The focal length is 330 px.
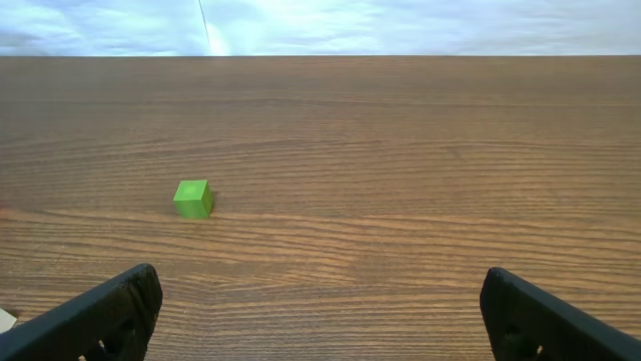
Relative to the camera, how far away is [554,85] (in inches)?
19.80

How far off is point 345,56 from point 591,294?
0.490 m

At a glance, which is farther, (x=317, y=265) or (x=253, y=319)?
(x=317, y=265)

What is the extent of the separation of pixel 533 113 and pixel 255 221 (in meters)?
0.402

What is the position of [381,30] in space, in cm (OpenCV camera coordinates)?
(10.8, -26.7, 57.0)

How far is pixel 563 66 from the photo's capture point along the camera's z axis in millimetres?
550

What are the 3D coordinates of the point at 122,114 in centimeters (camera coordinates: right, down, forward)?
(-27.9, -9.8, 46.3)

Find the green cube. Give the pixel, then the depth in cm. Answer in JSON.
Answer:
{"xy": [192, 197], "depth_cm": 30.9}

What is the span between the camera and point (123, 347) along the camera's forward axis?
0.283ft

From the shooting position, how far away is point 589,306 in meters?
0.248

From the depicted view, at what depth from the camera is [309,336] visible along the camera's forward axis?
0.233 meters

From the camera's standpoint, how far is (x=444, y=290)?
0.850 feet

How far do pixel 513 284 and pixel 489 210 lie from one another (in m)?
0.263

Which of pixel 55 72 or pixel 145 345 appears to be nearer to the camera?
pixel 145 345

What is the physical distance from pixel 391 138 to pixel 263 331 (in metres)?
0.270

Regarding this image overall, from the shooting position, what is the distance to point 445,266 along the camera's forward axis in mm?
275

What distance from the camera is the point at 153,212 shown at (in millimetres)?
325

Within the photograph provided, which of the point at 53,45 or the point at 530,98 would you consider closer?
the point at 530,98
